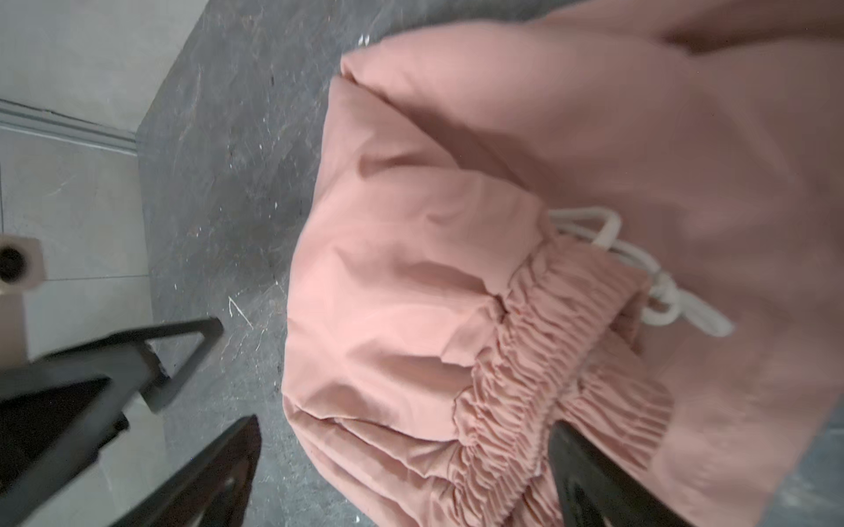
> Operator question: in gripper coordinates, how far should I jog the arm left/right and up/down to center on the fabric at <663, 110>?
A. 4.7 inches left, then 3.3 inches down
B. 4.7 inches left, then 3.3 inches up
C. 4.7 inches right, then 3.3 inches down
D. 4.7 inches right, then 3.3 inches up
D
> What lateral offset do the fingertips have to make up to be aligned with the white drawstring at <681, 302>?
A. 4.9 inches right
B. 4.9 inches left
A
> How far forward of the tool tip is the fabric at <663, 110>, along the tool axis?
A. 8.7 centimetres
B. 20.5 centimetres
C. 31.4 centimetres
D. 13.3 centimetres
A
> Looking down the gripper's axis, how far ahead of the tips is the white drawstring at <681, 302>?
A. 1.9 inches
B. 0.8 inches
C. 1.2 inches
A
